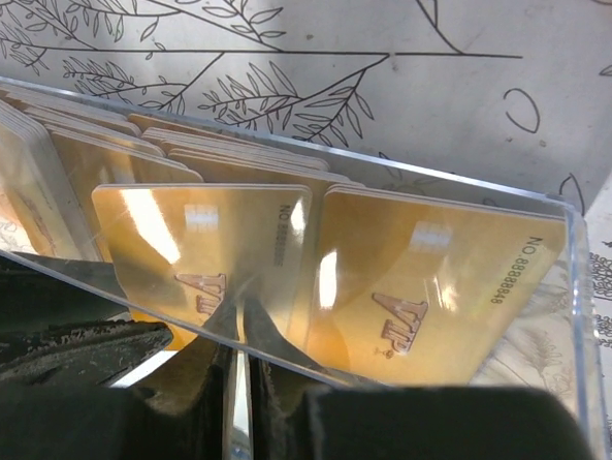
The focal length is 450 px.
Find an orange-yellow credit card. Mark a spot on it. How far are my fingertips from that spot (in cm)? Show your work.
Where the fingertips would meet: pixel (240, 308), depth ≈ 14.9 cm
Orange-yellow credit card: pixel (433, 266), depth ≈ 11.7 cm
Ahead = object depth - fingertip depth = 11.7 - 14.9 = -3.2 cm
Right of the fingertips ≈ 5.1 cm
Down from the fingertips ≈ -1.5 cm
Total distance = √(ahead² + right² + down²) = √((-3.2)² + 5.1² + (-1.5)²) = 6.2 cm
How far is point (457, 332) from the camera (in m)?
0.127
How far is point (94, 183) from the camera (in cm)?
13.7
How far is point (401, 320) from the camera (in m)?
0.129
